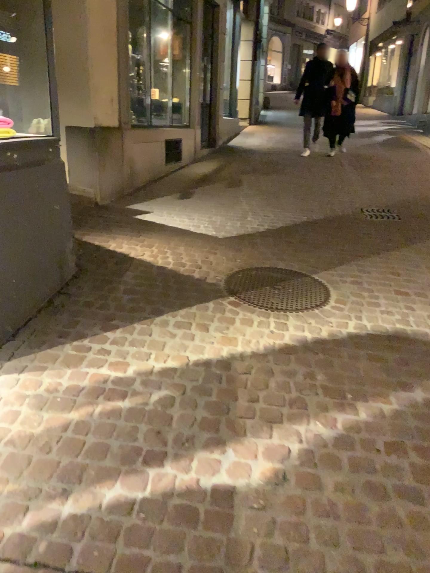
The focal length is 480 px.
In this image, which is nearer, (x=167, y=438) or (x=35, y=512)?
(x=35, y=512)

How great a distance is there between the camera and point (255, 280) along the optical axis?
10.7 feet

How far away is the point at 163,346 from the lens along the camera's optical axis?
2424mm

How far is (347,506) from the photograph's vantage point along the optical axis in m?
1.58

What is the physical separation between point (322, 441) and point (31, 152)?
208 centimetres

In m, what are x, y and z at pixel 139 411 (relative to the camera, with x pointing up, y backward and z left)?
(-0.55, -1.97, 0.31)

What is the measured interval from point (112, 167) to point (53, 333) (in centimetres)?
284

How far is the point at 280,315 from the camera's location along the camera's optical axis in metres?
2.80

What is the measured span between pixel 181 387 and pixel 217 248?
1805 mm

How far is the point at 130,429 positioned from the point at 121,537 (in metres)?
0.48

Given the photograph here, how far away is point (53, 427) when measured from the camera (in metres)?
1.86

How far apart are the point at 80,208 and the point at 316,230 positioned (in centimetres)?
223

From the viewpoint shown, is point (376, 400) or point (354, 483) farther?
point (376, 400)

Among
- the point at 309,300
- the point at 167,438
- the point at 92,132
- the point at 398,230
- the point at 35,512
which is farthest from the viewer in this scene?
the point at 92,132

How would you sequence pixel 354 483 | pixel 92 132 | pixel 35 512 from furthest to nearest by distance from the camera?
1. pixel 92 132
2. pixel 354 483
3. pixel 35 512

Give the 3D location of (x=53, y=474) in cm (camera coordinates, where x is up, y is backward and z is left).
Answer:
(-67, -165, 56)

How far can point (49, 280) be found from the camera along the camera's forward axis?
286 cm

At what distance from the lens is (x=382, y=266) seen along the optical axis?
359 cm

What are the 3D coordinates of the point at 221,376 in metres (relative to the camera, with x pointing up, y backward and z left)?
(-0.45, -2.23, -0.04)

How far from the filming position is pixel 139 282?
3107 mm

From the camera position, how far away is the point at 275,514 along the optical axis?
1.53m

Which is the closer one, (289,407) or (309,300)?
(289,407)

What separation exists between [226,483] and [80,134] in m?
3.99
